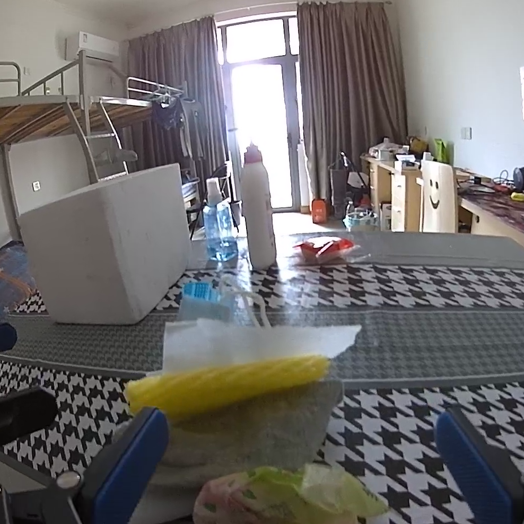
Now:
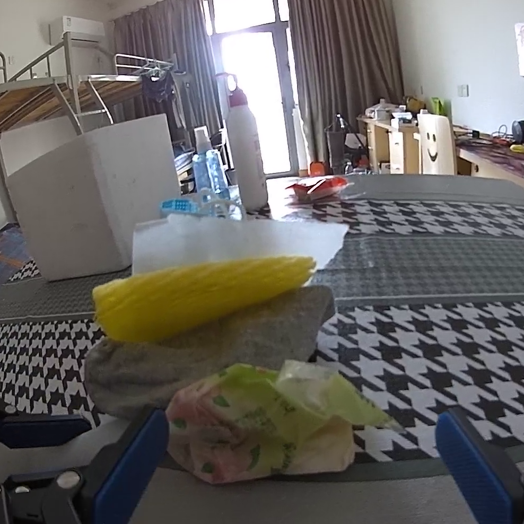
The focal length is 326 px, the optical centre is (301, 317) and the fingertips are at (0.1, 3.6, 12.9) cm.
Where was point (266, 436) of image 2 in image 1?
[286, 522]
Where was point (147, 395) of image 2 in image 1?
[177, 476]
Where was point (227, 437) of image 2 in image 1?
[252, 520]
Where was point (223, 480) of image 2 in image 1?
out of view
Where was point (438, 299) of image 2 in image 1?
[436, 383]
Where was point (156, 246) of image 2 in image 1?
[186, 348]
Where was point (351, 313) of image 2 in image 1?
[356, 397]
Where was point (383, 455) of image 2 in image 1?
out of view
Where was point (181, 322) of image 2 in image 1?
[204, 408]
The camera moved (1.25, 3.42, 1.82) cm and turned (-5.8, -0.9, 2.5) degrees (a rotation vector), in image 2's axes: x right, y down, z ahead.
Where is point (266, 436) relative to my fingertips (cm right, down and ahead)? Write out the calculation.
Same point in image 1: (286, 522)
Lens distortion: too large to triangulate
Depth ≈ 11.7 cm
Right of the camera ≈ -1.3 cm
Down from the camera ≈ 4.5 cm
From the fingertips = (right, down, depth) − fingertips = (-1.3, 4.5, 11.7) − (0.1, 3.6, 12.9) = (-1.4, 0.9, -1.2) cm
Is that point where the fingertips would close? yes
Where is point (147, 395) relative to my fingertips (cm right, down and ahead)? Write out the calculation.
Same point in image 1: (177, 476)
Lens distortion: large, but it mostly cancels out here
With the camera's turn undone = (177, 476) rotated by (5.8, 0.9, -2.5) degrees = (194, 441)
Shift in x = 194 − 147 = 47 px
Pixels from centre = 194 − 301 = -107 px
Depth = (focal length × move right − pixels from centre × move ahead) ÷ shift = (326 × 1.25 − (-107) × 1.82) ÷ 47 = (407.5 − (-194.74)) ÷ 47 = 602.24 ÷ 47 = 12.8 cm
Right of the camera ≈ -6.7 cm
Down from the camera ≈ 3.4 cm
From the fingertips = (right, down, depth) − fingertips = (-6.7, 3.4, 12.8) − (0.1, 3.6, 12.9) = (-6.8, -0.2, -0.1) cm
Is that point where the fingertips would close? no
